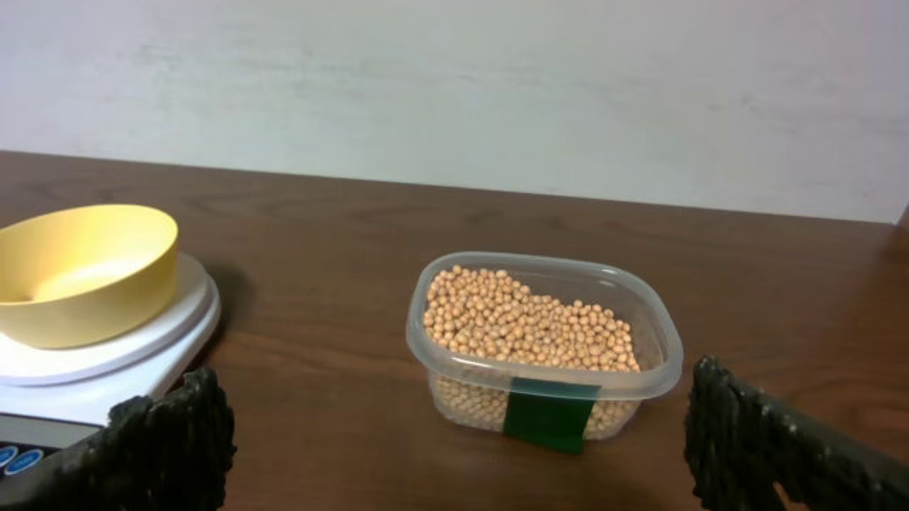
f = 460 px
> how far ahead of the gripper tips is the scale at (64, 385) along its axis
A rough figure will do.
14cm.
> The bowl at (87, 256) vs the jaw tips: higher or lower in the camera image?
Higher.
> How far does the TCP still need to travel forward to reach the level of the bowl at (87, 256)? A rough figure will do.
23cm.
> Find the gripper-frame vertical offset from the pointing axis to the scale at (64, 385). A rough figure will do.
12cm down.
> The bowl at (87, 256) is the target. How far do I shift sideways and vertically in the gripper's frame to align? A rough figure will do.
26cm to the left, 7cm down.
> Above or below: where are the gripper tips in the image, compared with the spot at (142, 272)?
Below.
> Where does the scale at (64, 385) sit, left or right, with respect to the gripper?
Left.
